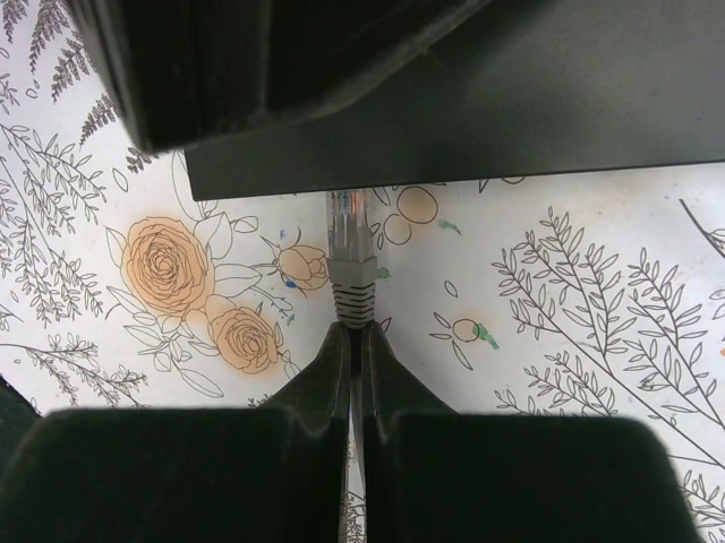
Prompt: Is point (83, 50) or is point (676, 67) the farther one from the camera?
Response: point (83, 50)

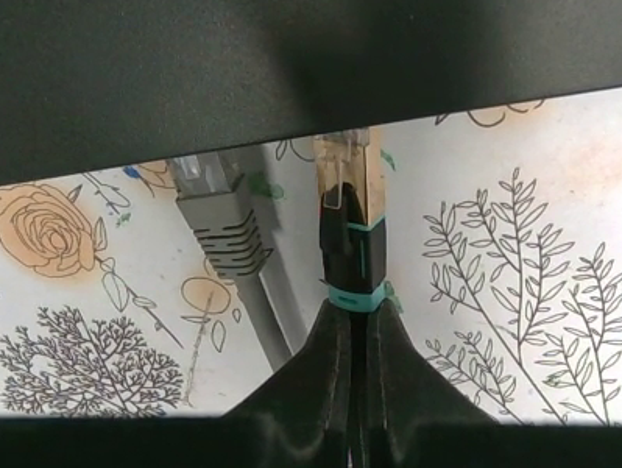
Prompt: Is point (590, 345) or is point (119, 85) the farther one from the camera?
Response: point (590, 345)

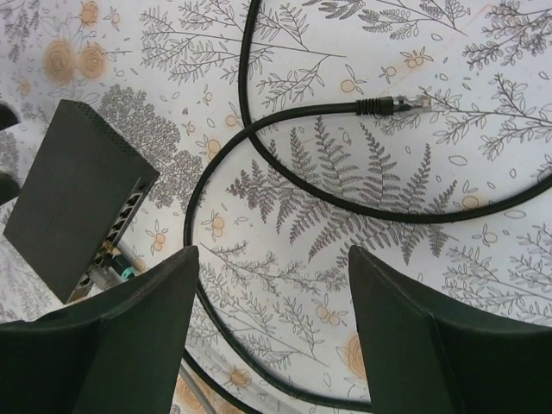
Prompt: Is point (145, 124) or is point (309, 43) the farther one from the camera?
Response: point (145, 124)

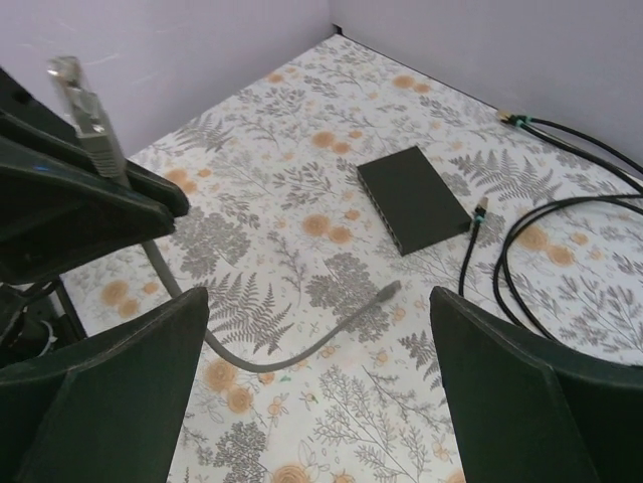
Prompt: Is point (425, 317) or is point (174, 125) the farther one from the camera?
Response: point (174, 125)

